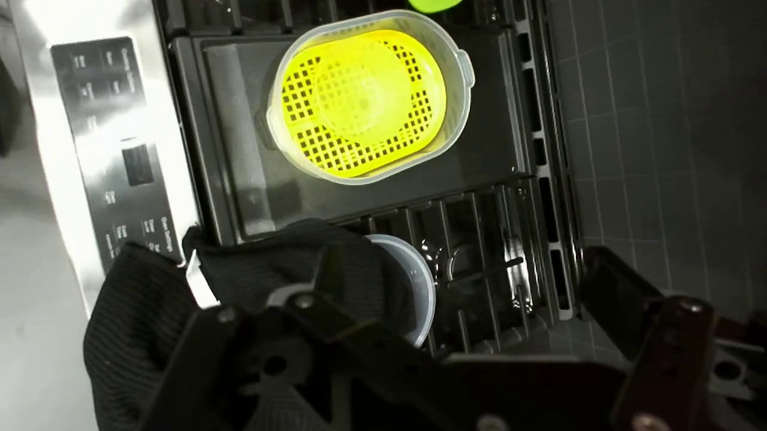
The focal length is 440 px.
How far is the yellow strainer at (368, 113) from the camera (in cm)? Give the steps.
Real size ≈ 15.6 cm
Opposite edges: (343, 39), (385, 164)
Apparent size = √((385 − 343)² + (164 − 39)²) = 132 px
Depth = focal length × real size ÷ apparent size = 440 × 15.6 ÷ 132 = 52.0 cm
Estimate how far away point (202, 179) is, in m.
0.498
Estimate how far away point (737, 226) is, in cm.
58.5
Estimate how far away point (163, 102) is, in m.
0.477
